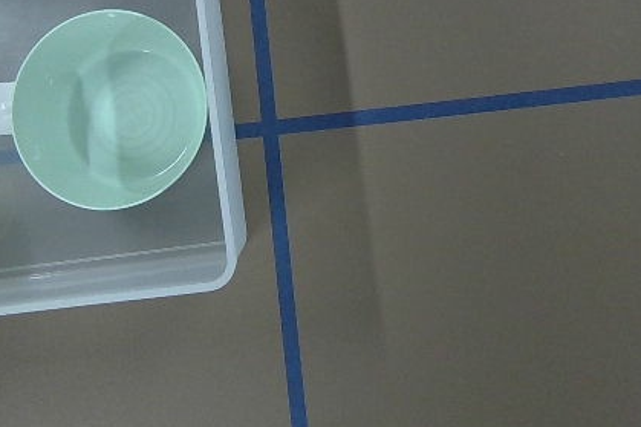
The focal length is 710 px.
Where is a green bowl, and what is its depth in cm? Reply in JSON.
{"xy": [109, 94], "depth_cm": 47.5}
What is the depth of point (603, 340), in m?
0.441
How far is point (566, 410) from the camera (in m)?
0.438
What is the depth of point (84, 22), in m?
0.440
